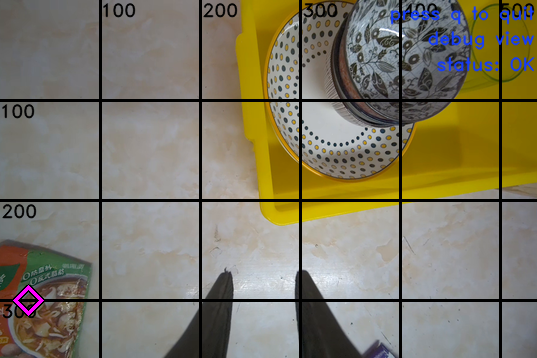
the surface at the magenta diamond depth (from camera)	8.9 in
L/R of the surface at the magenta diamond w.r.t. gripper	left
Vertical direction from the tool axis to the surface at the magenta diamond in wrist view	down
